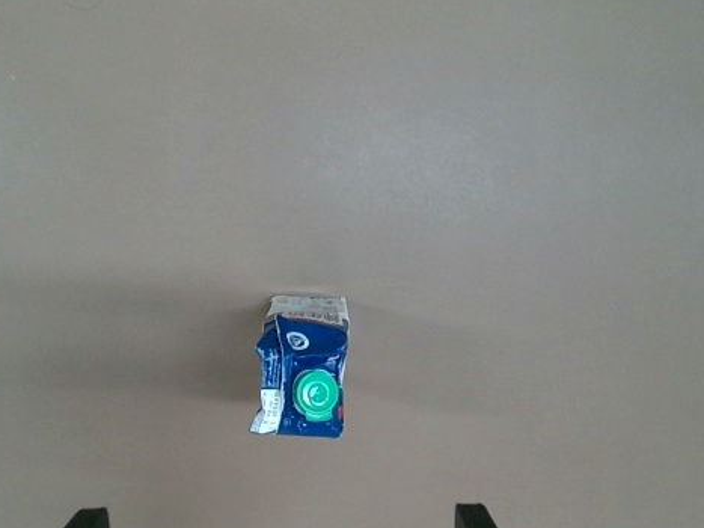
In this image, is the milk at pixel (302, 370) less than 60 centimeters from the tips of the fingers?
yes
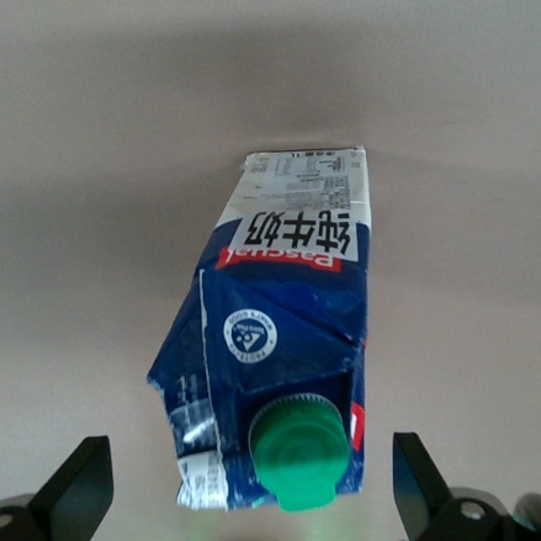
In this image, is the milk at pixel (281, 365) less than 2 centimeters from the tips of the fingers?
no
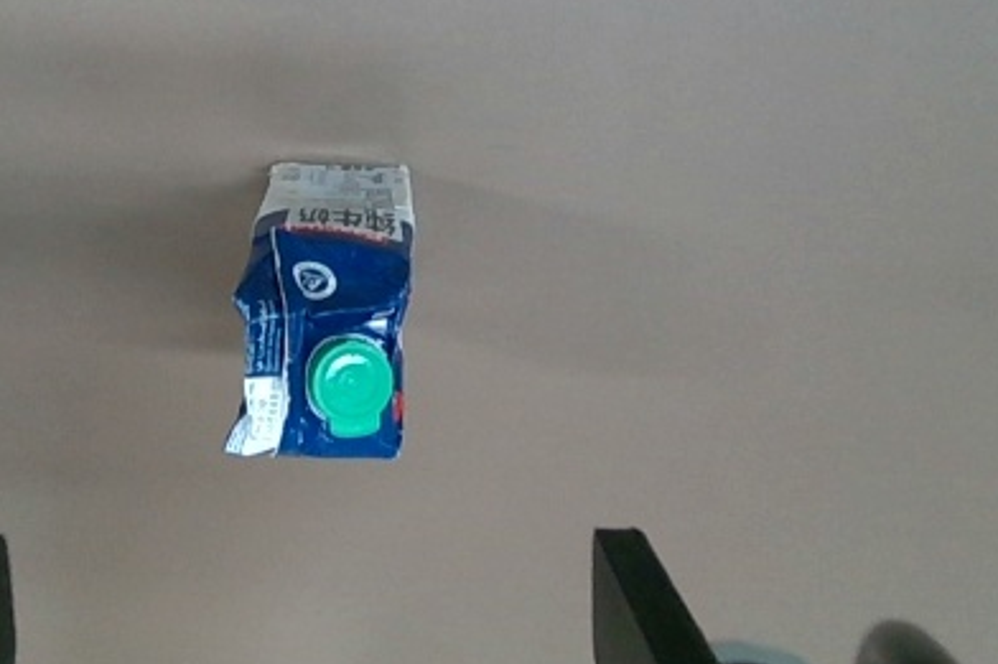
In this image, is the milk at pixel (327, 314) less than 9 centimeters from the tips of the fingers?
no
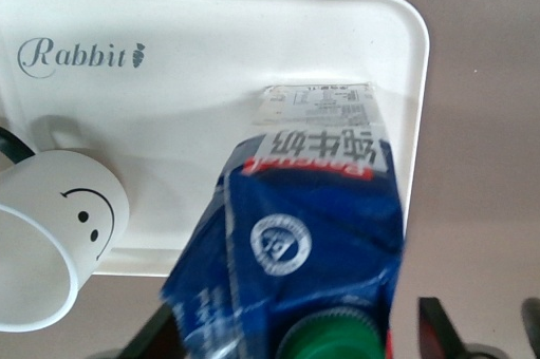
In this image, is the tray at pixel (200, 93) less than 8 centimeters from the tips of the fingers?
no
